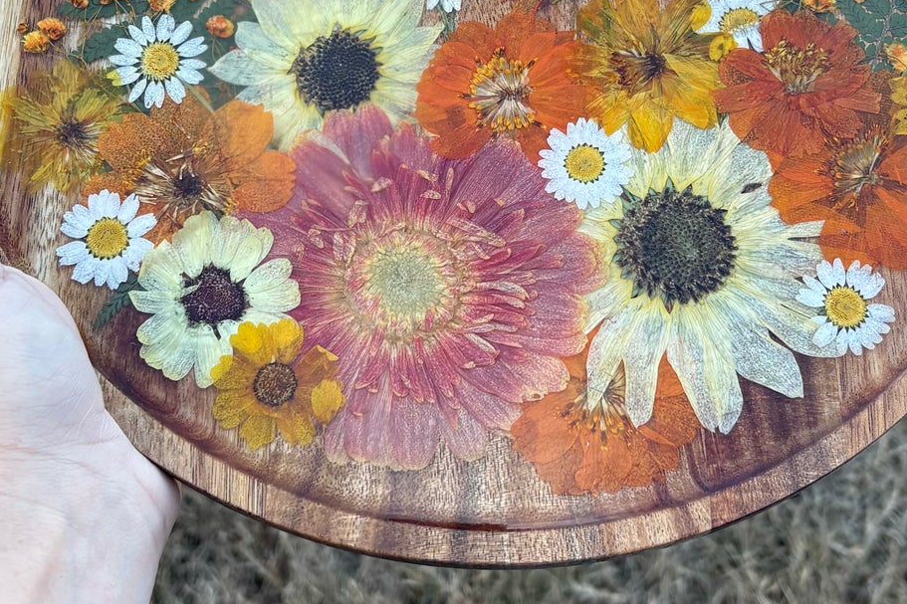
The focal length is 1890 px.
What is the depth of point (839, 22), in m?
0.527
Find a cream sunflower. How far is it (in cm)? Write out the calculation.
Position in the image: (700, 279)
Endpoints: (700, 129), (708, 428)
Span in pixels = √((708 − 700)² + (428 − 129)²) = 299 px
True span ≈ 8.0 cm
Depth = focal length × true span ÷ span in pixels = 1890 × 8.0 ÷ 299 = 50.6 cm
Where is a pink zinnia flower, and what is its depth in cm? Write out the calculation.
Position in the image: (429, 285)
Endpoints: (363, 108), (484, 445)
Span in pixels = √((484 − 363)² + (445 − 108)²) = 358 px
True span ≈ 9.6 cm
Depth = focal length × true span ÷ span in pixels = 1890 × 9.6 ÷ 358 = 50.7 cm
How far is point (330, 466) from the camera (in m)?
0.487
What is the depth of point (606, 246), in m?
0.513
